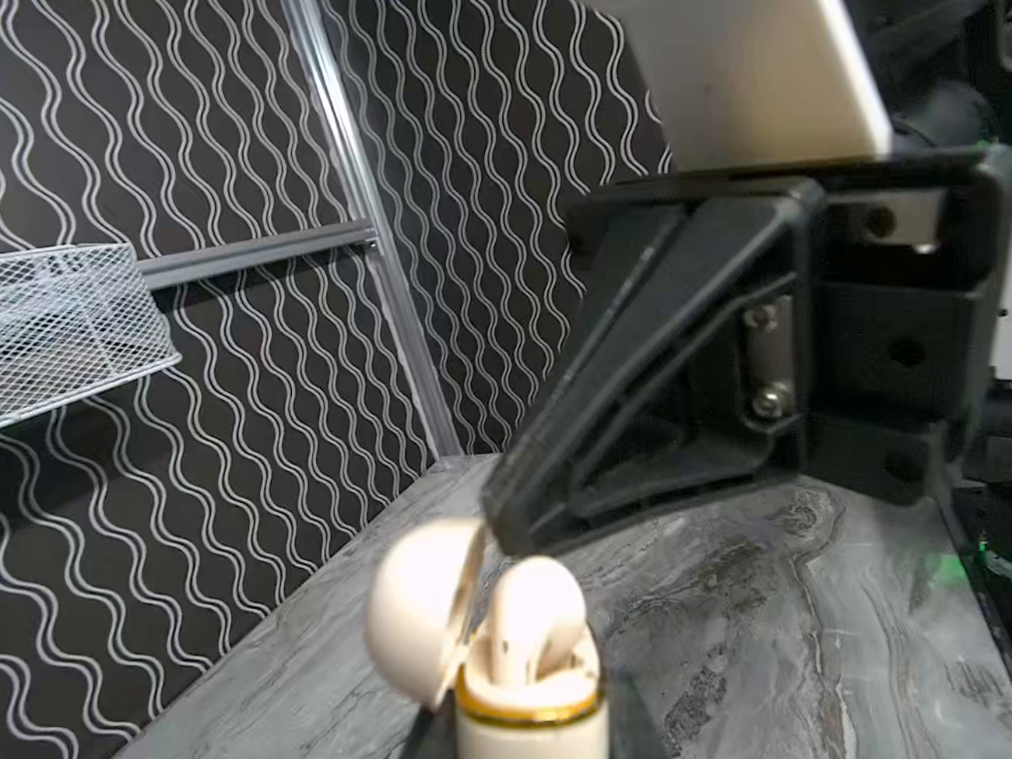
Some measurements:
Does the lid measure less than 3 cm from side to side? Yes.
